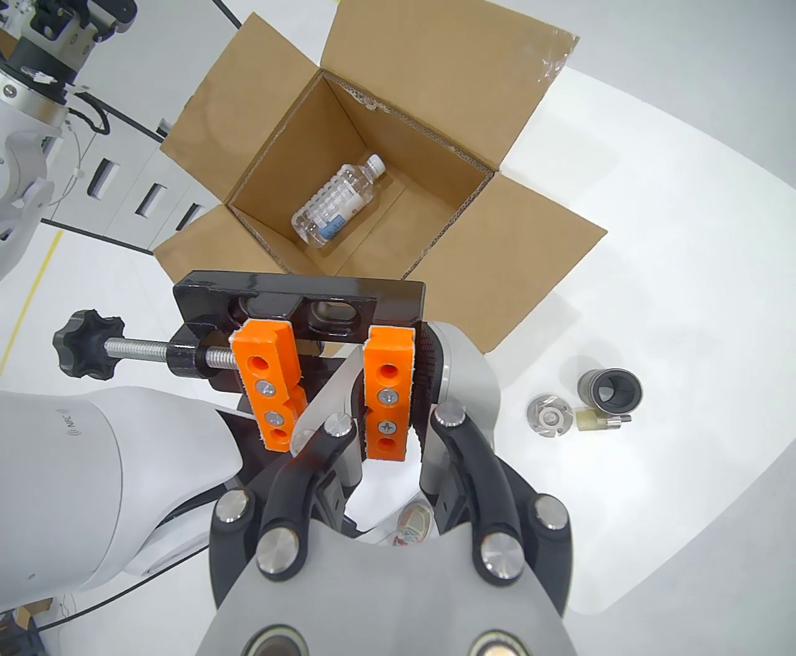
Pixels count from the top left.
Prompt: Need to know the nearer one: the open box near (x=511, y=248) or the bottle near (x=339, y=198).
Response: The open box is nearer.

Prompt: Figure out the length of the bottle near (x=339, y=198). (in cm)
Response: About 19.3 centimetres, I think.

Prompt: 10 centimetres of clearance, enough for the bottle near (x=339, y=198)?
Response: yep

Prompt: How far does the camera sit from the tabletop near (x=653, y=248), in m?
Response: The depth is 0.380 metres.

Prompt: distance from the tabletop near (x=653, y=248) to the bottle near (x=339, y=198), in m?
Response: Approximately 0.464 metres.

